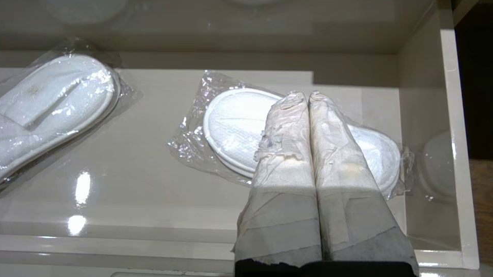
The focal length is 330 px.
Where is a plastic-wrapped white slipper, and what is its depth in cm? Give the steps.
Pixel: (65, 96)
Edge pixels: (6, 93), (43, 152)
Size in pixels = sqrt((43 - 6)**2 + (152 - 93)**2) = 70 px
Physical size ~ 9.7 cm
Depth = focal length * physical size / size in pixels = 330 * 9.7 / 70 = 45.7 cm
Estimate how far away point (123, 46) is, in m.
0.51
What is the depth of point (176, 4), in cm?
38.5
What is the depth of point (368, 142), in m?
0.44
